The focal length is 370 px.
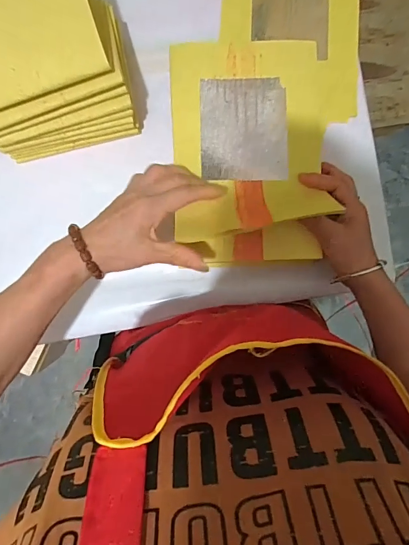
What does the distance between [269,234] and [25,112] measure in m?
0.269

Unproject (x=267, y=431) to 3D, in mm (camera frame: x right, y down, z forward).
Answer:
(31, 79, 185)

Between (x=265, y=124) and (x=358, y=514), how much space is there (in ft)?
1.136

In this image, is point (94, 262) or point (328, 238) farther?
point (328, 238)

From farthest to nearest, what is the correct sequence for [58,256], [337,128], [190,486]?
[337,128] → [58,256] → [190,486]

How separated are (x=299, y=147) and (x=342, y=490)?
0.327 metres

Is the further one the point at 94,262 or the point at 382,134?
the point at 382,134

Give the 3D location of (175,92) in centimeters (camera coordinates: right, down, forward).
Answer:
(-3.1, -19.0, 39.4)

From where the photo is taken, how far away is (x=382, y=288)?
1.196 ft

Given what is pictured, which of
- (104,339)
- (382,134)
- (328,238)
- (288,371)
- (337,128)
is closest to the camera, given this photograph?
(288,371)

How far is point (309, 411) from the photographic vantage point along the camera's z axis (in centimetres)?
19.1

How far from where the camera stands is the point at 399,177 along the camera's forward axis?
1.375 metres

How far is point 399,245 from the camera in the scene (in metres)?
1.341

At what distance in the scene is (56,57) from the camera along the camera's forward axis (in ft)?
1.086

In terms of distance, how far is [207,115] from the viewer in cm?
38.8

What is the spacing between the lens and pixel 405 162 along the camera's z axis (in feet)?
4.484

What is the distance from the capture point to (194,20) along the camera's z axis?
24.18 inches

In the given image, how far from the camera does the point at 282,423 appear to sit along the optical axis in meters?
0.187

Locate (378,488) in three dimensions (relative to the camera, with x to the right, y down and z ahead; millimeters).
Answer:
(72, 90, 155)

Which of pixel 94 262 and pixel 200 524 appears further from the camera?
pixel 94 262

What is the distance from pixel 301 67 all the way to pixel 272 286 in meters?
0.234

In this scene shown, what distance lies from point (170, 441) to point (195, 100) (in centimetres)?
33.3

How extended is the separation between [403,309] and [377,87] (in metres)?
1.159
